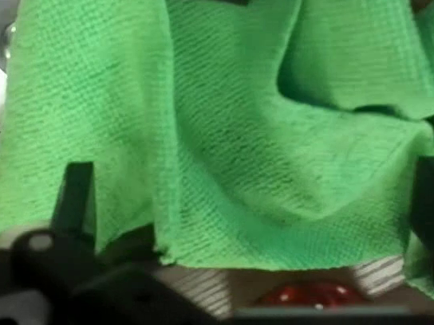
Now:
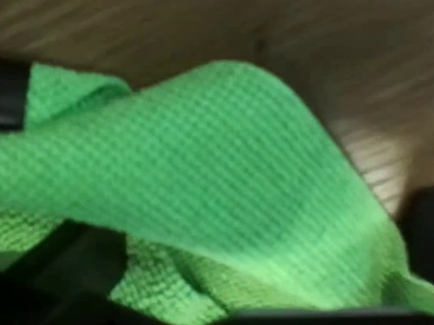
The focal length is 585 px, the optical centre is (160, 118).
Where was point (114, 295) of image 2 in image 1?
on the gripper
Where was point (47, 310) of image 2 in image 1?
on the gripper
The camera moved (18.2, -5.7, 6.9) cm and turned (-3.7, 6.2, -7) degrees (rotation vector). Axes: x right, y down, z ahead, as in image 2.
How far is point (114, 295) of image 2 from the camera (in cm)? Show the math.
In image 1: it moves with the camera, so can't triangulate
Depth ≈ 9.1 cm
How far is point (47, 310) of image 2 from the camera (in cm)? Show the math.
In image 1: it moves with the camera, so can't triangulate
Depth ≈ 10.3 cm
